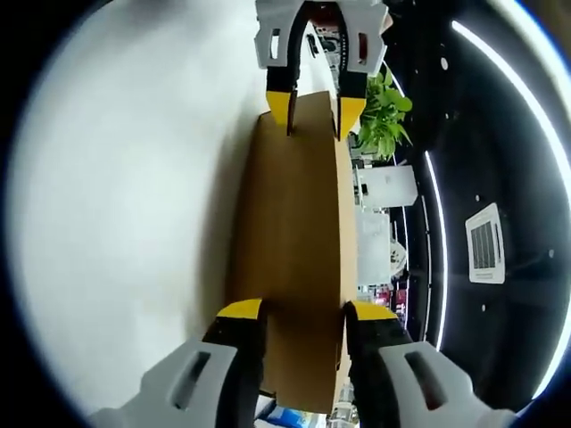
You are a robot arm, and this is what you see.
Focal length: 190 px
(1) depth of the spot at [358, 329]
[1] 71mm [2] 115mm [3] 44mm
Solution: 1
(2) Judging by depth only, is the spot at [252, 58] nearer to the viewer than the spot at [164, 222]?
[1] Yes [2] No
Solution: 2
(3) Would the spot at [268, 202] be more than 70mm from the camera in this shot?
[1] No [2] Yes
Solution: 2
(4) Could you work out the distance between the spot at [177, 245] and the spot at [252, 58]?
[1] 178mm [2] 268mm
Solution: 2
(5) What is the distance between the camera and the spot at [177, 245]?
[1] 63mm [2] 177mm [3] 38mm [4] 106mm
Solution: 4
